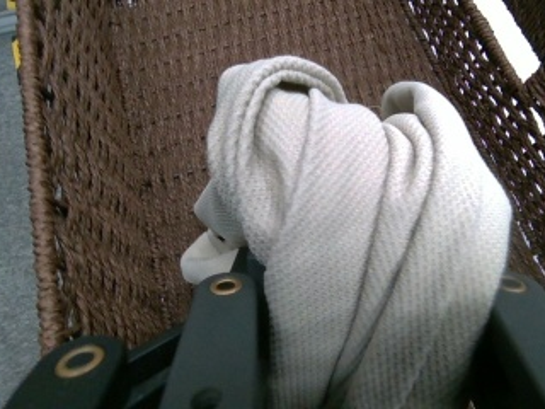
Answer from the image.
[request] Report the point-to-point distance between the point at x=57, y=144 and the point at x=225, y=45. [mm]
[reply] 187
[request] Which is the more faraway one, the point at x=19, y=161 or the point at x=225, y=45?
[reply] point at x=19, y=161
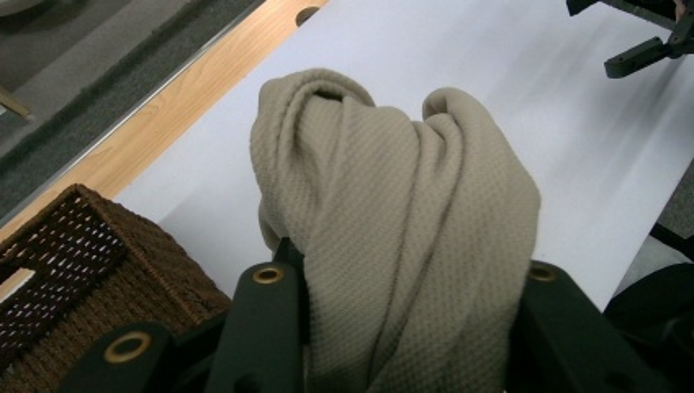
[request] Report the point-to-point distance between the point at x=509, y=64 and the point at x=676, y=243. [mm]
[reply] 333
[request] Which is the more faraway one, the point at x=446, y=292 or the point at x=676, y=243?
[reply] point at x=676, y=243
